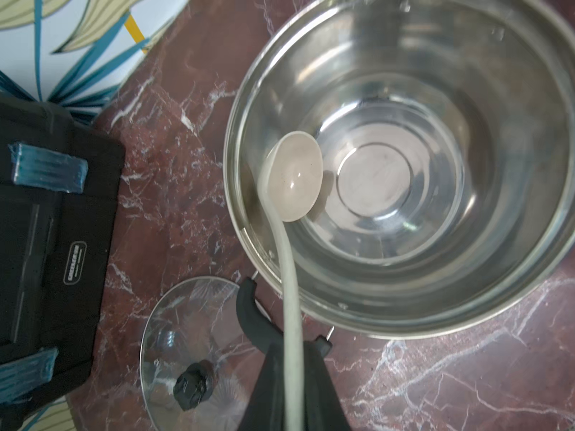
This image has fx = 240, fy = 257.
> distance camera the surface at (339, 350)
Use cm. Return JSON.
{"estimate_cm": 29.1}
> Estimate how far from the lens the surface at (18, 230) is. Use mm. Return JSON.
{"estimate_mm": 306}
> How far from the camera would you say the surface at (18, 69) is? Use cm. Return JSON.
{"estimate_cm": 38.1}
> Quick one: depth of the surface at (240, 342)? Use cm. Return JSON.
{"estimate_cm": 33.1}
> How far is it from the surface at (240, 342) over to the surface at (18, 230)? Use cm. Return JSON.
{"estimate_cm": 30.8}
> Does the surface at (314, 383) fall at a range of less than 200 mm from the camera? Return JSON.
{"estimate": true}
